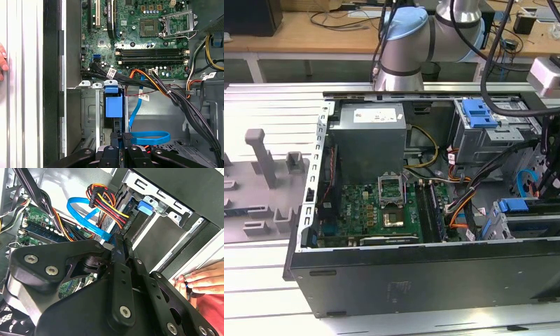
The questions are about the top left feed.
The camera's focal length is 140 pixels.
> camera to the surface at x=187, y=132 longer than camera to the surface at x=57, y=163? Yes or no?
Yes
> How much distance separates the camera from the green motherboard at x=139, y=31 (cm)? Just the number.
32.0
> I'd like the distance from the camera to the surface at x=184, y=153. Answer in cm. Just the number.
26.6
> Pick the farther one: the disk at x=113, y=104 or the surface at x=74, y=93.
surface at x=74, y=93
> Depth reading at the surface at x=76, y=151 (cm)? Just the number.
26.1
